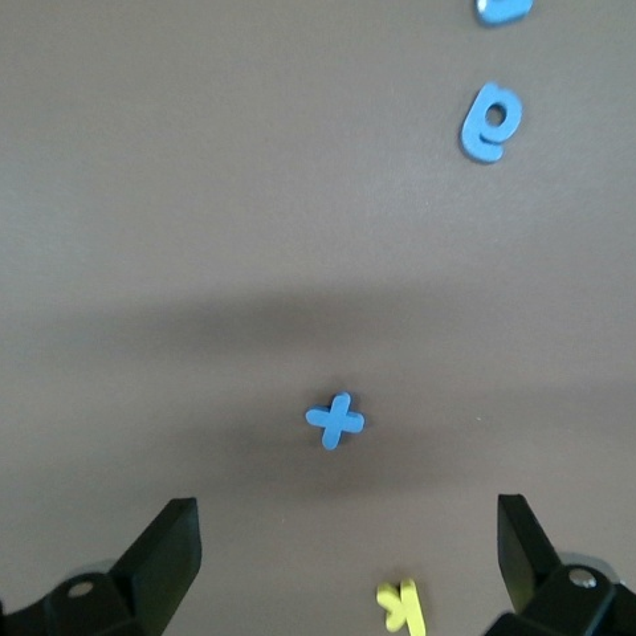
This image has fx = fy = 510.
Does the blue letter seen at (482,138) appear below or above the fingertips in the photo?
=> above
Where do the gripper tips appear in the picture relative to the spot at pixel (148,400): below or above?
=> below
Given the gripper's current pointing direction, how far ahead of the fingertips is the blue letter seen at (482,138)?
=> 10.0 cm
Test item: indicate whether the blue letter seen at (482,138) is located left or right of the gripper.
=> right
